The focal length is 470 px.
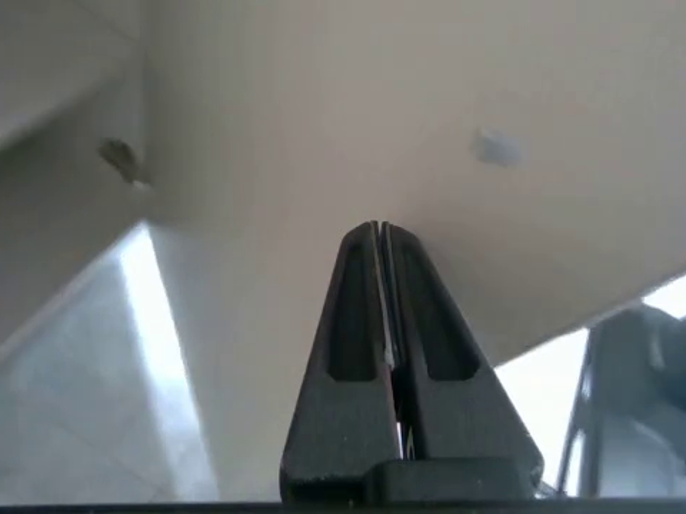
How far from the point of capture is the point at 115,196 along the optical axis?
61.8cm

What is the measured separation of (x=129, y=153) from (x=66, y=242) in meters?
0.162

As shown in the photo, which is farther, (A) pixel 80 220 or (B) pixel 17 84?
(A) pixel 80 220

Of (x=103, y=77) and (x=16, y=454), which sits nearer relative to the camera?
(x=103, y=77)

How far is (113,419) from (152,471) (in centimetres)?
9.1

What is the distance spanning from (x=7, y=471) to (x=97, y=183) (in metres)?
0.378

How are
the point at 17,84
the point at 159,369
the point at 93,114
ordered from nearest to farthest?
the point at 17,84, the point at 93,114, the point at 159,369

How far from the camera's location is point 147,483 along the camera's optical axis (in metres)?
0.619

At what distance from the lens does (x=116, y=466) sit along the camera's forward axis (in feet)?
2.023

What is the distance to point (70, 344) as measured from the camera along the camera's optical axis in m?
0.667

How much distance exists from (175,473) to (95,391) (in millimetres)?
160

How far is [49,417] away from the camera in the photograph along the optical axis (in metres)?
0.616

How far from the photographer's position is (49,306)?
0.561 m

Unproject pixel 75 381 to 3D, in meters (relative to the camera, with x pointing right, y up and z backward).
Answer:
(-0.374, -0.175, -0.647)

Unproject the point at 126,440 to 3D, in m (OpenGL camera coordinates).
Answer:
(-0.297, -0.253, -0.635)

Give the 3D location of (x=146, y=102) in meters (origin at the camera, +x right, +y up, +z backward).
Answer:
(-0.191, 0.151, -0.455)

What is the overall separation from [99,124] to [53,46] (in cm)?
12.6

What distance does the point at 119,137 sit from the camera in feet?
1.713

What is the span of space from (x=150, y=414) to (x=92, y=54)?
0.479m

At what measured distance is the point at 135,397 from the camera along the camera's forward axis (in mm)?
666

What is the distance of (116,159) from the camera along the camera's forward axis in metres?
0.536

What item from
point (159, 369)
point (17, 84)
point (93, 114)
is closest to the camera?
point (17, 84)
